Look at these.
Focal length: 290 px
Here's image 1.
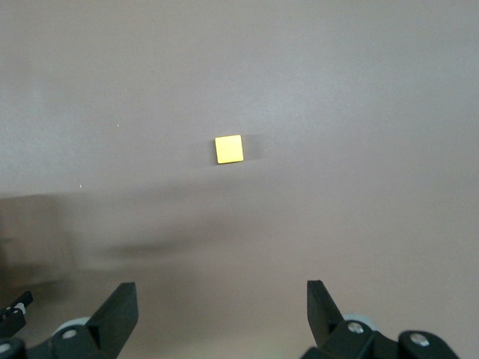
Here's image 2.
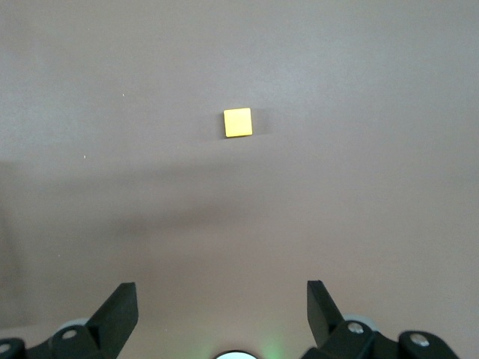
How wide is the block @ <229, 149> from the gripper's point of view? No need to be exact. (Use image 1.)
The span of the block @ <229, 149> from edge to edge is 5 centimeters.

